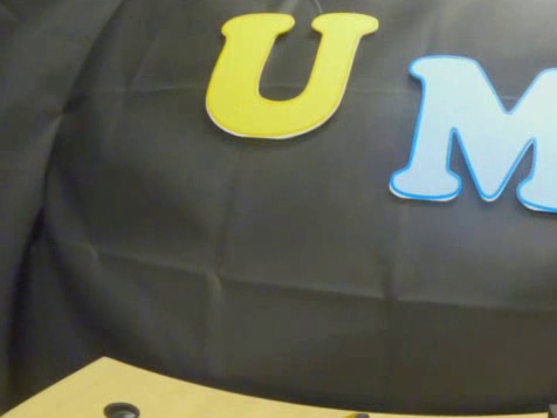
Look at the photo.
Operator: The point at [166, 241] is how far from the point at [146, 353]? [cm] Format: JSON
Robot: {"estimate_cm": 27.4}
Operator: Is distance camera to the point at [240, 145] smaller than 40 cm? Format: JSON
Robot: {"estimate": false}
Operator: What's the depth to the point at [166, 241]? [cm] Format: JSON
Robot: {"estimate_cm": 77.8}
